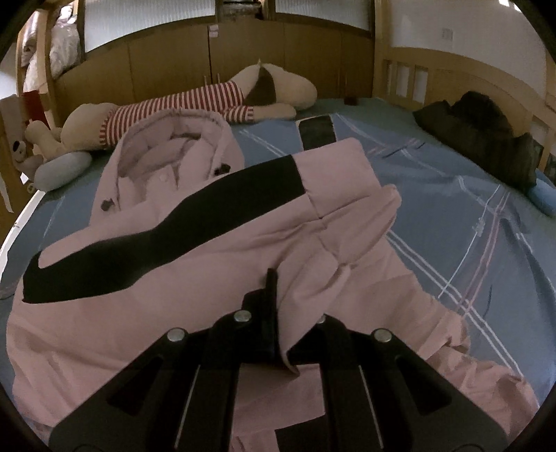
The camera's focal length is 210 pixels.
Q1. What depth would a depth sensor at the camera report for point 428,168 in cm?
A1. 40.8 centimeters

Q2. Tell me the distance from the viewpoint to the cuff located at 341,181. Give it in cm.
A2. 12.5 centimeters

Q3. Which one is less deep in the scene, point 436,177 or point 400,138?
A3. point 436,177

Q4. Need to know the nearer one: point 384,258 or point 110,186.
A4. point 384,258

Q5. Compared with point 199,148, is point 156,117 closer to the camera?
A5. no

